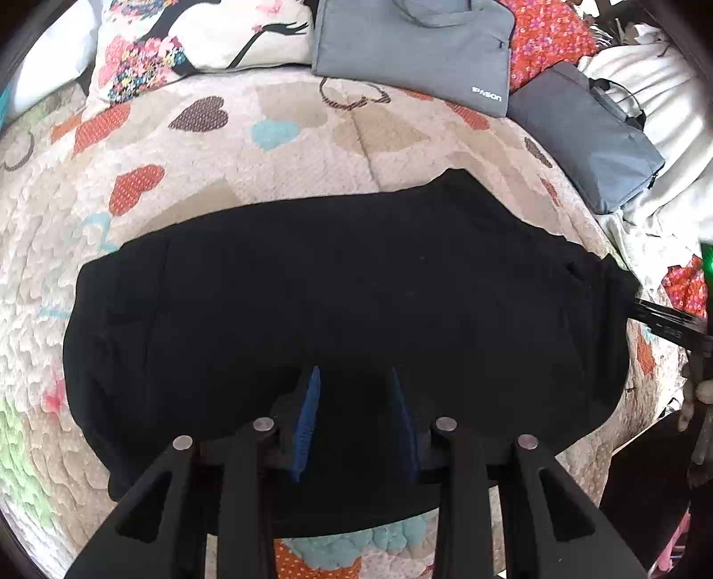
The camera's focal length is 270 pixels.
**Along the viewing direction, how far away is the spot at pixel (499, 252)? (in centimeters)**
Estimated at 19.0 centimeters.

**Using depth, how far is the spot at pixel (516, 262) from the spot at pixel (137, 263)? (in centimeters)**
I get 26.6 centimeters.

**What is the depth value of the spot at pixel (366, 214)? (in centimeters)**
Its depth is about 17.2 centimeters.

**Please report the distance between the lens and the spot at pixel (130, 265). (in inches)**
About 4.8 inches.

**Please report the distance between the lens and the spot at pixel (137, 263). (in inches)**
4.8 inches.

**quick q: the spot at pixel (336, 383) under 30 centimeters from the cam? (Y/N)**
Y

